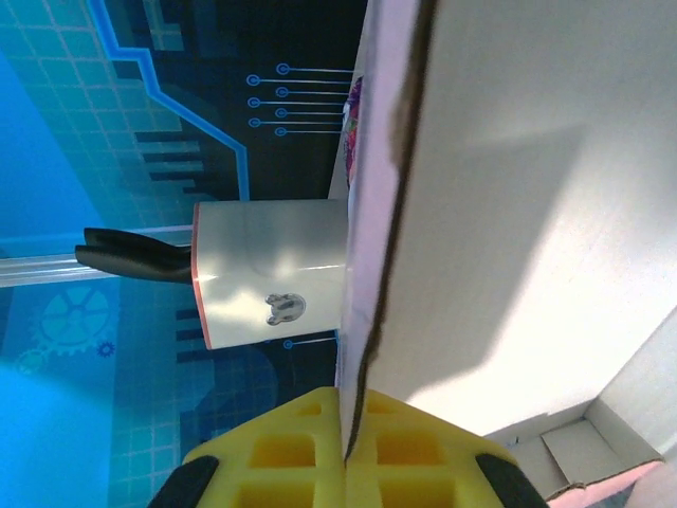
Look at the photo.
<question>Can you see whether the spot at (x=296, y=383) or the spot at (x=58, y=112) is farther from the camera?</question>
<answer>spot at (x=296, y=383)</answer>
<question>Need depth of the spot at (x=59, y=412) from the camera. I need it in metres. Roughly is fine.</question>
<answer>0.70</answer>
<question>what's the real distance the spot at (x=98, y=399) to the spot at (x=296, y=383)
I need it in metres. Roughly is fine.</question>
<answer>0.35</answer>
<question>Give the depth of the spot at (x=49, y=278) relative to the camera. I need it in metres. Roughly is fine.</question>
<answer>0.79</answer>
<question>Estimate how far from the lens the spot at (x=98, y=399) is. I need it in metres. Roughly is fine.</question>
<answer>0.72</answer>
<question>Q: distance between the spot at (x=59, y=412) and the spot at (x=72, y=364)? I need it in metres. Roughly is fine.</question>
<answer>0.08</answer>
